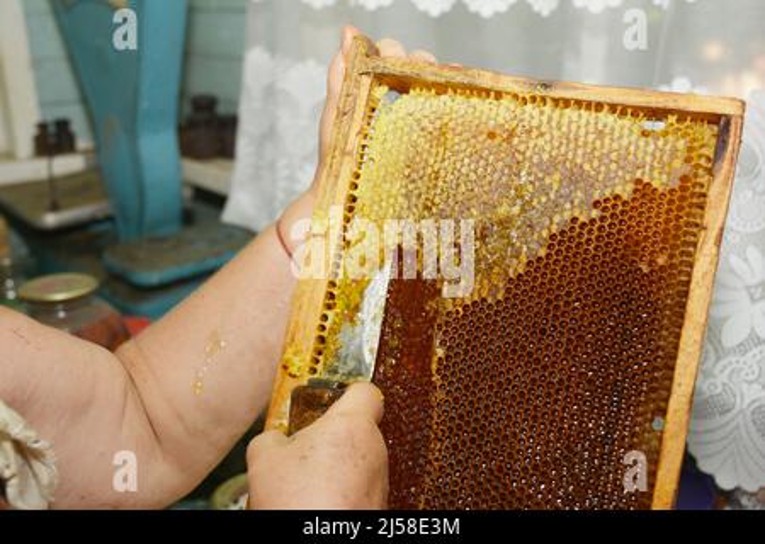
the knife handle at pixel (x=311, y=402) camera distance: 71 cm
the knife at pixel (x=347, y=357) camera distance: 73 cm
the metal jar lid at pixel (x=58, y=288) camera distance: 113 cm
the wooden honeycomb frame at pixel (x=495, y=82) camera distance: 72 cm
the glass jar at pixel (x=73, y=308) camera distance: 115 cm
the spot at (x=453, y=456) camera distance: 70 cm
